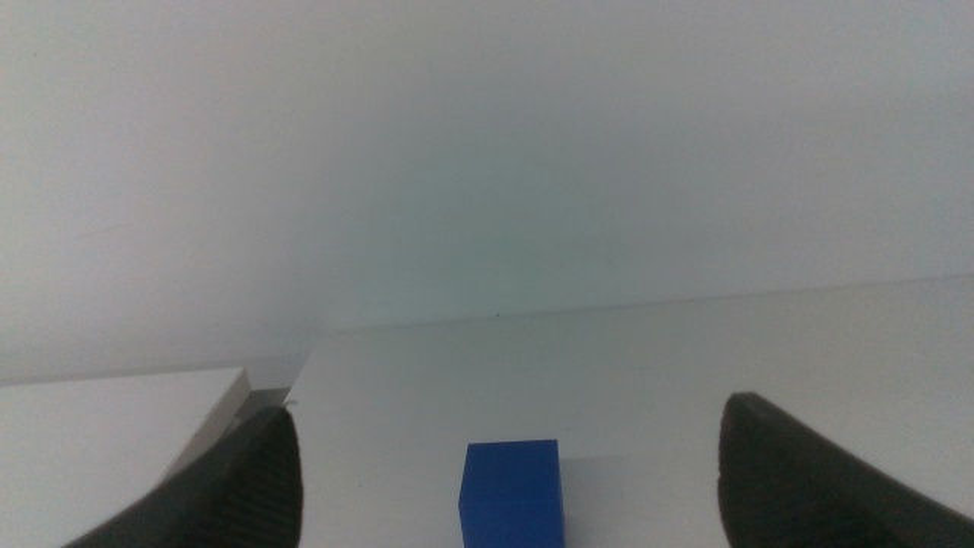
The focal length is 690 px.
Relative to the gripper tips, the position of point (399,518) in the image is lower.
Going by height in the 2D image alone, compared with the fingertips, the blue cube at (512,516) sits lower.
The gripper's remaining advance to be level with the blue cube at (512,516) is 17 cm.
